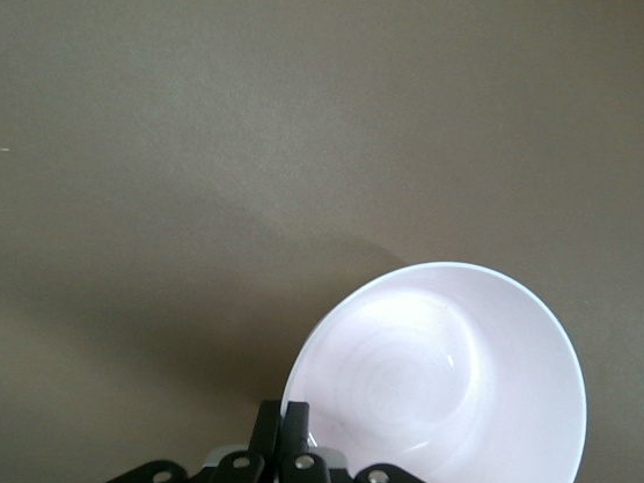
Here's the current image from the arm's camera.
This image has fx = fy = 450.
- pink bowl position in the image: x=448, y=392
